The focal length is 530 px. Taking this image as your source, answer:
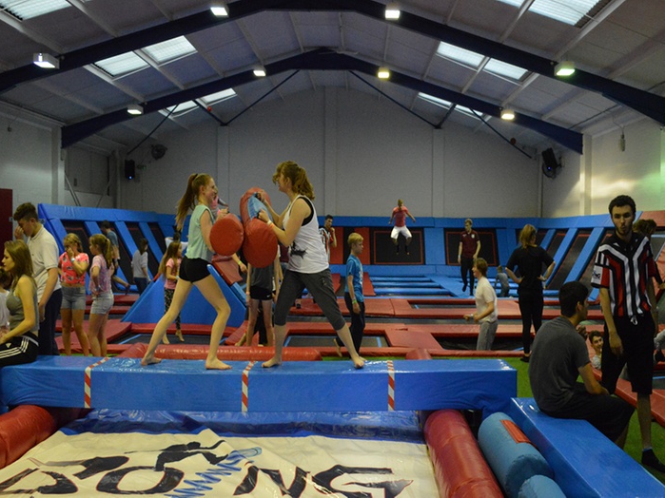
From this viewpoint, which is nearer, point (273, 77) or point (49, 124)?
point (49, 124)

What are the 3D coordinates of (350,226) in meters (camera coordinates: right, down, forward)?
(0.55, -0.67, 15.94)

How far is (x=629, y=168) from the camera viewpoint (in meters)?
10.5

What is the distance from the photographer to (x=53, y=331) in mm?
4273

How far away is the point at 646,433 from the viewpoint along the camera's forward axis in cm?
291

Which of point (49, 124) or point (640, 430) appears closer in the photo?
point (640, 430)

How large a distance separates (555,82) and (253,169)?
958 centimetres

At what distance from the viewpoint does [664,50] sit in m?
7.63

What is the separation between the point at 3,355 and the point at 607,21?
8225 mm

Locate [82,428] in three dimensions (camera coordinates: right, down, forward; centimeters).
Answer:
(-170, 122, 371)

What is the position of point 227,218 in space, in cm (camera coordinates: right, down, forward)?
(-64, -19, 333)

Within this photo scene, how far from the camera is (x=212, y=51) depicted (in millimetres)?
11739

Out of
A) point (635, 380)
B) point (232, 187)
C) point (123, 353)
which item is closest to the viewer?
point (635, 380)

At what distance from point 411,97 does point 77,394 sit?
45.6 ft

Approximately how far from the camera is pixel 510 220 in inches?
609

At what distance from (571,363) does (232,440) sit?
209cm

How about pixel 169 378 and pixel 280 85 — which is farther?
pixel 280 85

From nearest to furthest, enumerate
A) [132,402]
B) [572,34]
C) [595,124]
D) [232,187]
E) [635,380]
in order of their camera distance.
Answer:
[635,380], [132,402], [572,34], [595,124], [232,187]

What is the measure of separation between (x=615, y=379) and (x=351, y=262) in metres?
2.62

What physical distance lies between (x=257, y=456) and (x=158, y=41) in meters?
8.63

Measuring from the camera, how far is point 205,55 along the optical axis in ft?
38.7

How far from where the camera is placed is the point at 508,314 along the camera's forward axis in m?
7.97

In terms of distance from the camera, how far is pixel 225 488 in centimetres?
278
